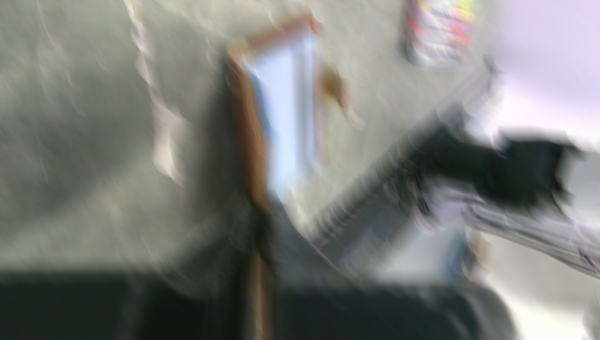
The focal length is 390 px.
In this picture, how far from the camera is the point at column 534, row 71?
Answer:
65 centimetres
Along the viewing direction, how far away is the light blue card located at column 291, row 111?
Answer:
22 centimetres
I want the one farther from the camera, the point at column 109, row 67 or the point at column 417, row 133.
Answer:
The point at column 417, row 133
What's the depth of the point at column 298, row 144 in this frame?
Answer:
24 centimetres
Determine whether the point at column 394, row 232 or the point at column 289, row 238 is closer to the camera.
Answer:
The point at column 289, row 238
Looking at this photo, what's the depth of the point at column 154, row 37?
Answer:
16 centimetres
